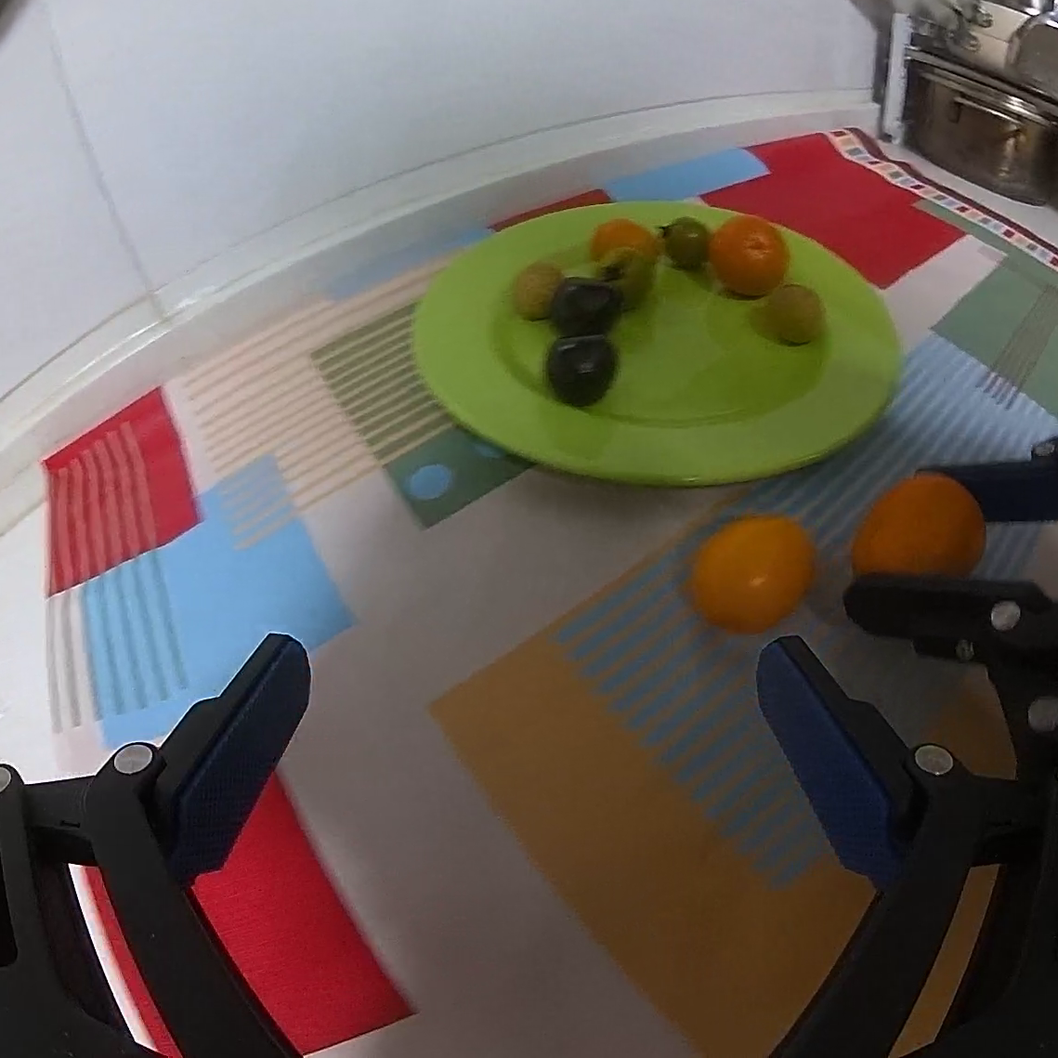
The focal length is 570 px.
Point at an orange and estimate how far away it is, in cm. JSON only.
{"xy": [754, 569], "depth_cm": 14.1}
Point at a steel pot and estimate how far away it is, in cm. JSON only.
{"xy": [946, 108], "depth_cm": 37.8}
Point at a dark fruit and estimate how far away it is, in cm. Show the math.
Pixel: (579, 363)
Edges: (545, 370), (616, 370)
Span in pixels = 616 - 545 = 71 px
Physical span ~ 2.6 cm
Depth = focal length * physical span / span in pixels = 570 * 2.6 / 71 = 20.9 cm
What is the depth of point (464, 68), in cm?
25.9
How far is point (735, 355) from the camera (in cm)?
23.3
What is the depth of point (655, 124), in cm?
34.9
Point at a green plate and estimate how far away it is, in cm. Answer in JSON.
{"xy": [708, 401], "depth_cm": 21.4}
